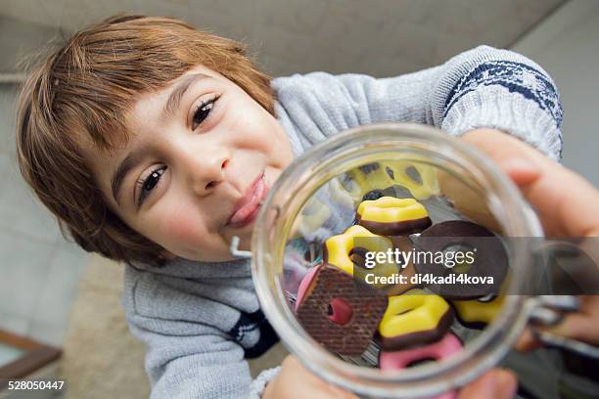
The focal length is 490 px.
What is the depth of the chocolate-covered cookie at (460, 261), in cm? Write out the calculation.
Edge pixels: (414, 262), (508, 262)
Actual size ≈ 5.1 cm
Size in the image = 508 − 414 = 94 px
Distance from the camera = focal length × actual size ÷ size in the image = 490 × 5.1 ÷ 94 = 26.6 cm
